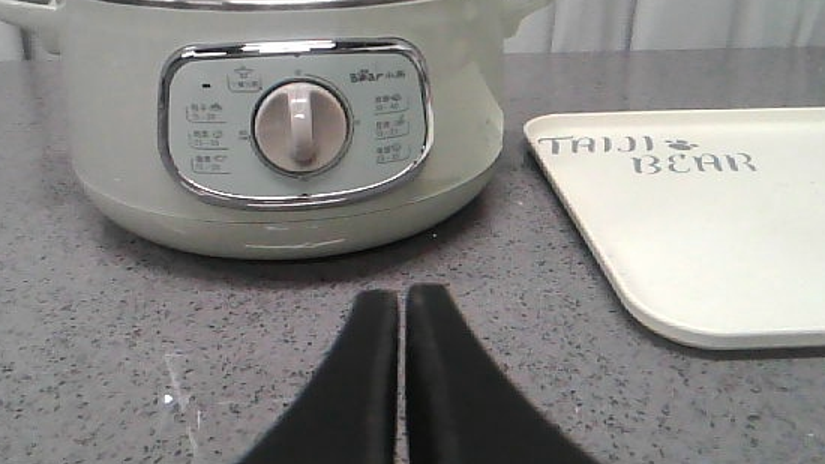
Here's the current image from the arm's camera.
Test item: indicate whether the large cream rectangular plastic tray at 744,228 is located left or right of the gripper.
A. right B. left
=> A
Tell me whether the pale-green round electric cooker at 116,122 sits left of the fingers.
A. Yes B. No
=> A
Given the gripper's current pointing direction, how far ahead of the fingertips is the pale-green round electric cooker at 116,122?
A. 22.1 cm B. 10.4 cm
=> A
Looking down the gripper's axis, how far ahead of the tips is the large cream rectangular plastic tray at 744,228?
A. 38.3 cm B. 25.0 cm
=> B
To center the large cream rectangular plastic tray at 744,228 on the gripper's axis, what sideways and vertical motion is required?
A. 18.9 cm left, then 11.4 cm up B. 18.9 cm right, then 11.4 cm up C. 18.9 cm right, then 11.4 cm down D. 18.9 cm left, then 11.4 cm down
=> C
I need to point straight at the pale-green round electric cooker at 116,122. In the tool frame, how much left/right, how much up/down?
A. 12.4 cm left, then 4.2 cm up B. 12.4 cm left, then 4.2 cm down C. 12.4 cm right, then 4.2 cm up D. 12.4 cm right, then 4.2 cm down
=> B
